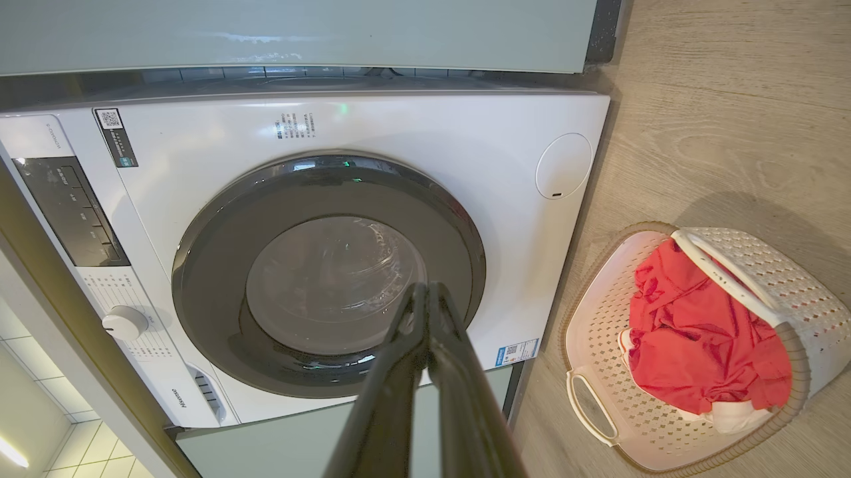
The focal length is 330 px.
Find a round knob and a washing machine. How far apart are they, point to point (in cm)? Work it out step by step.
Round knob: pixel (125, 322), depth ≈ 46.2 cm
Washing machine: pixel (249, 203), depth ≈ 40.8 cm
Gap in the image plane ≈ 27.2 cm
Depth gap = 46.2 − 40.8 = 5.4 cm
Total distance = √(gap in the image plane² + depth gap²) = √(27.2² + 5.4²) = 27.7 cm
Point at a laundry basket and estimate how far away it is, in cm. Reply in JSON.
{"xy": [672, 447], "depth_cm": 39.7}
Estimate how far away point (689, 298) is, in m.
0.380
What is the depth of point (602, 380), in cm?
48.4
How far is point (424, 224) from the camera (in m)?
0.497
